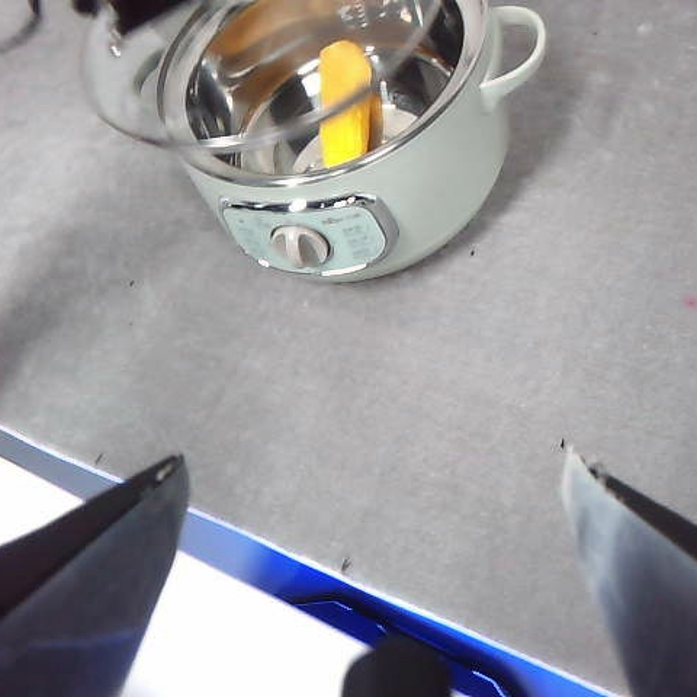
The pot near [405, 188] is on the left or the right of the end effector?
right
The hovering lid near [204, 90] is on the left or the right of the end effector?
left
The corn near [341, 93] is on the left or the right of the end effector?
left
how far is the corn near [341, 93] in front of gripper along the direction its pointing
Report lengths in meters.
0.422 m
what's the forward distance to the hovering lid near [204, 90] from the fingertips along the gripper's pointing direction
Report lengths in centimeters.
42.2 cm
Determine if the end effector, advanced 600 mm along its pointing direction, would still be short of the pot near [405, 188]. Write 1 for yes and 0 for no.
0
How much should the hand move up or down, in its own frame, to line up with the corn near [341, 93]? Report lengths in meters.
up: 0.071 m
